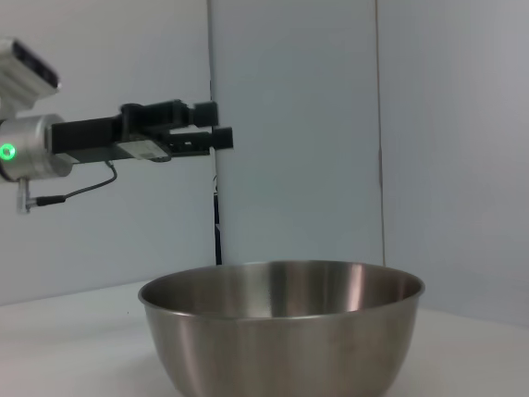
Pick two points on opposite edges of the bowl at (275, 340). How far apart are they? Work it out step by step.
True size ~ 18.0 cm
Opposite edges: (153, 340), (410, 340)
Size in pixels = 410 - 153 = 257 px
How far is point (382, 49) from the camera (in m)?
0.743
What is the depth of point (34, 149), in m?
0.521
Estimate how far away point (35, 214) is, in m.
0.873
